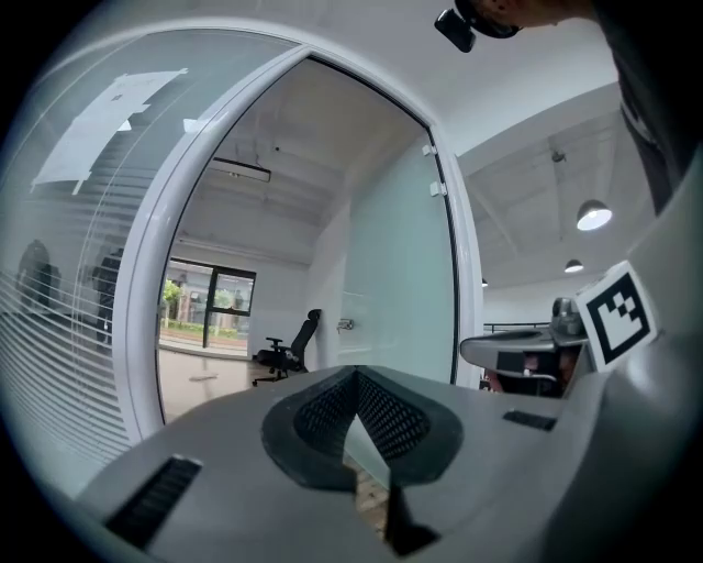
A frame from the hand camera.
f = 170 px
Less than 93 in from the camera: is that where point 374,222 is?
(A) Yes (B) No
(A)
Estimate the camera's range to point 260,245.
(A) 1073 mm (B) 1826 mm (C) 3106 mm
(C)
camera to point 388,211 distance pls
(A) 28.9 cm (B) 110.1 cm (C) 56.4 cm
(B)
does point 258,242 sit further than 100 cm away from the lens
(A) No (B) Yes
(B)
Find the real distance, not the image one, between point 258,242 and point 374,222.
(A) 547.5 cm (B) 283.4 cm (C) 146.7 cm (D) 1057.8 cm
(B)
